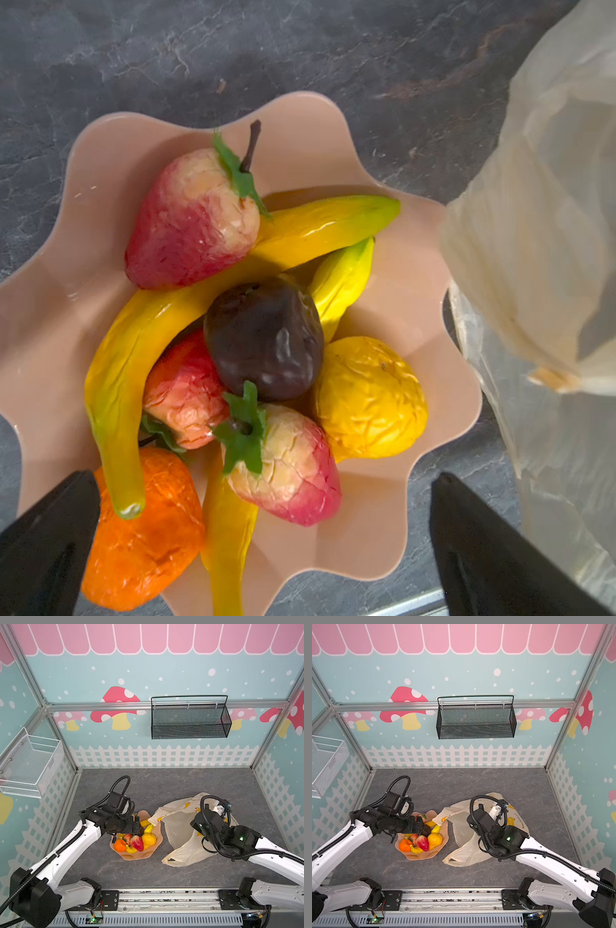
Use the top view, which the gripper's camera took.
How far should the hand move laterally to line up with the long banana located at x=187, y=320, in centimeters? left: 3.7 cm
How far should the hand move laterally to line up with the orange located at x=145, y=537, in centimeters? left: 4.7 cm
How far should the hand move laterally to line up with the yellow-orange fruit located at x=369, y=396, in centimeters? right: 5.4 cm
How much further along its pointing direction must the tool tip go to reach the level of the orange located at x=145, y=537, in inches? 1.0 in
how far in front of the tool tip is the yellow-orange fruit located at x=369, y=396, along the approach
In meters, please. 0.067 m
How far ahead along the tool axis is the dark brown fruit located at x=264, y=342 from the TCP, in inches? 2.6 in
